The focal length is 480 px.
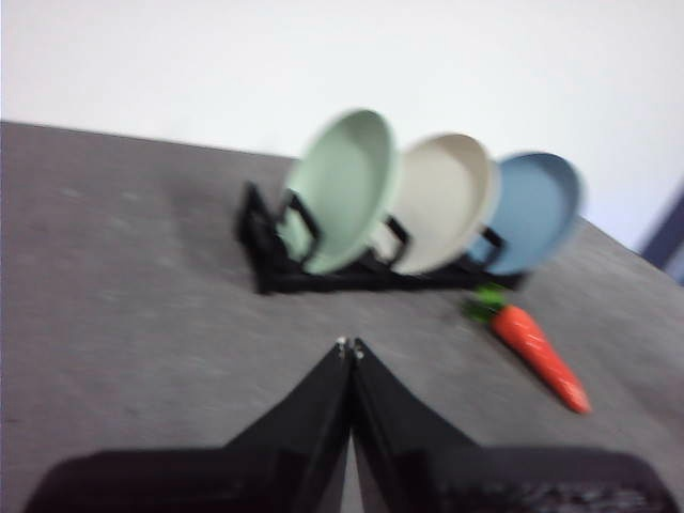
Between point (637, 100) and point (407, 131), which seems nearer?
point (407, 131)

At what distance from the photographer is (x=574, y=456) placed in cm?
5.6

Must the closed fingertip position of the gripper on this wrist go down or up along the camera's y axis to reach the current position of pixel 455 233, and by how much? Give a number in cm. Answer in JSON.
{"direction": "up", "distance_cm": 5.5}

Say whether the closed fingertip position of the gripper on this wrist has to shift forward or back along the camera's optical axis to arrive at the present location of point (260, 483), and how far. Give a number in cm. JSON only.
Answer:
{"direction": "back", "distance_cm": 8.0}

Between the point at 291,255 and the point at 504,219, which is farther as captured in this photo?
the point at 504,219

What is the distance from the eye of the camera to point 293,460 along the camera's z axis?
0.065 m

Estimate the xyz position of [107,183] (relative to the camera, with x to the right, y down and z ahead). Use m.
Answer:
(-0.304, -0.093, 0.612)

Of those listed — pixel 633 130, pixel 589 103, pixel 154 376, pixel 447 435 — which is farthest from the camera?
pixel 633 130

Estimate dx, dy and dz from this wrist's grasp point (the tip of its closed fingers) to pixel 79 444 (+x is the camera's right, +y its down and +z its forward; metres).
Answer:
(-0.181, 0.098, 0.194)

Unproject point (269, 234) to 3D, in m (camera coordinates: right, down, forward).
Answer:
(-0.083, -0.023, 0.500)

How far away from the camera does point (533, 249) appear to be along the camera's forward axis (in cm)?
66.5

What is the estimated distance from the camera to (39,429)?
325 mm

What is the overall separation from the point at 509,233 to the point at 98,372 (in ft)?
1.793

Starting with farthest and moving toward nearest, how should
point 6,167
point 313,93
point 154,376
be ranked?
point 313,93 → point 6,167 → point 154,376

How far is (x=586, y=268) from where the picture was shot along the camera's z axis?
0.858 metres

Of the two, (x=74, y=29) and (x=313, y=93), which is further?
(x=313, y=93)

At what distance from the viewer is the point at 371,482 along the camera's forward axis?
9.4cm

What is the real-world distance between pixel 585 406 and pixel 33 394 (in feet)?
1.654

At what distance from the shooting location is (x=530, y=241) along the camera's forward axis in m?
0.675

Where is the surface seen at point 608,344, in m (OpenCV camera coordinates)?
(0.349, 0.118, 0.658)

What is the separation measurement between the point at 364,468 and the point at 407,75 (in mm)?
871

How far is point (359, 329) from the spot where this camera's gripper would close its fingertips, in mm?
390

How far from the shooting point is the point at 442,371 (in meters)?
0.504

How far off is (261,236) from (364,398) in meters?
0.462

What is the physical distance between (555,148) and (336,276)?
81.7cm

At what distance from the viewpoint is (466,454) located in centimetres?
5.7

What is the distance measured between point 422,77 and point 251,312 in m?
0.605
